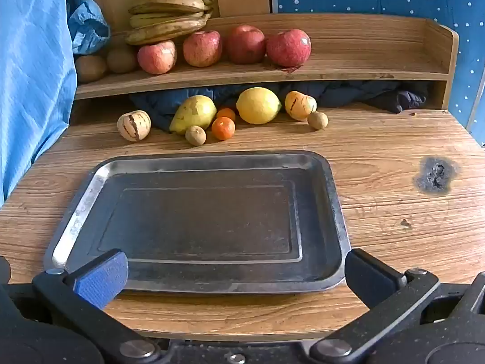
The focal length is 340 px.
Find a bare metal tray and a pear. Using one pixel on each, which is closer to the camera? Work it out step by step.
Bare metal tray: at (326, 176), depth ≈ 37.0 cm
Pear: at (193, 113), depth ≈ 46.7 cm
Comparison: 37.0 < 46.7
Closer to the camera: bare metal tray
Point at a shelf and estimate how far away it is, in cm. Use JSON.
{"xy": [366, 63], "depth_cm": 49.7}
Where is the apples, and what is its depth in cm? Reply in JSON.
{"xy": [156, 57], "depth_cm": 49.5}
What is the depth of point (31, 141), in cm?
44.0
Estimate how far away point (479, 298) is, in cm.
6.5
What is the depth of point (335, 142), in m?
0.445
